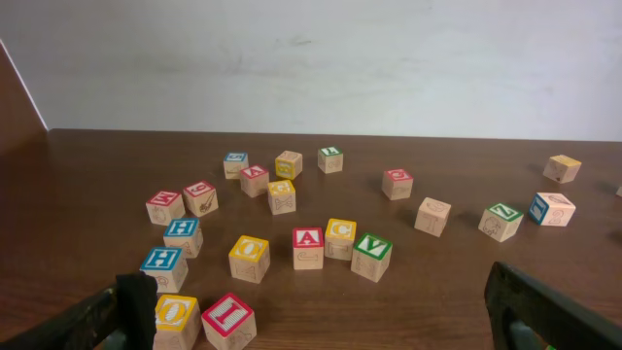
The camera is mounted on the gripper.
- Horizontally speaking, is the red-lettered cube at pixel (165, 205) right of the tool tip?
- no
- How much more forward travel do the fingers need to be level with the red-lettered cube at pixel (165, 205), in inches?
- The red-lettered cube at pixel (165, 205) is 9.5in ahead.
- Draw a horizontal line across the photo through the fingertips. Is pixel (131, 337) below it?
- Yes.
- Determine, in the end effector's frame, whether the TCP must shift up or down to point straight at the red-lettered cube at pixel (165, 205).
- The gripper should go down.
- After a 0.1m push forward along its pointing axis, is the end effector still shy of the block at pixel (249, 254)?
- yes
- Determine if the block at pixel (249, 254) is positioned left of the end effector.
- yes
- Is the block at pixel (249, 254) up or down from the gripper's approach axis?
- It's down.
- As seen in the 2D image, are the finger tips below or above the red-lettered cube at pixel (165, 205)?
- The finger tips appear below the red-lettered cube at pixel (165, 205) in the 2D image.
